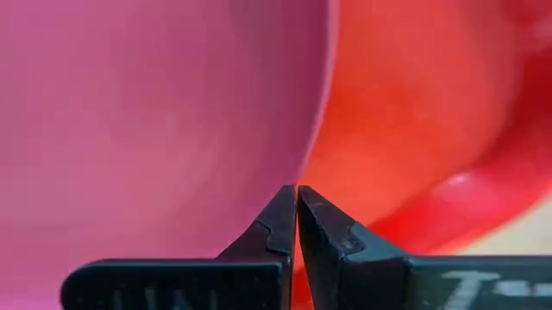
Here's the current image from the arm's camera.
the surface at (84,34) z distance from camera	12 centimeters
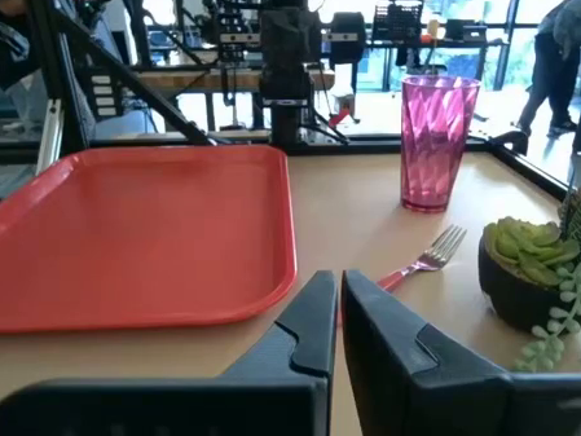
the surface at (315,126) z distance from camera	77 centimeters
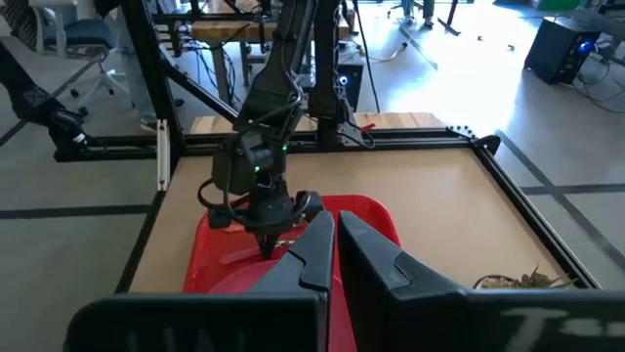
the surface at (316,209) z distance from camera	49 centimeters
